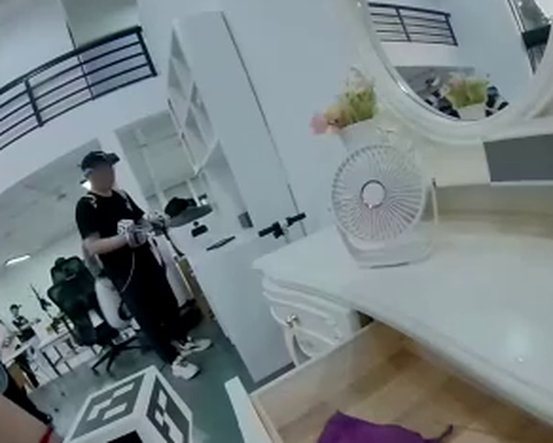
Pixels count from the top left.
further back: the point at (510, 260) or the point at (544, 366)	The point at (510, 260)
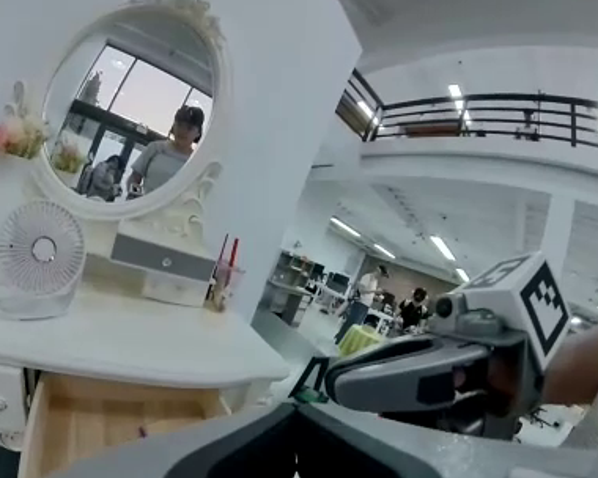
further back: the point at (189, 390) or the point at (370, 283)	The point at (370, 283)
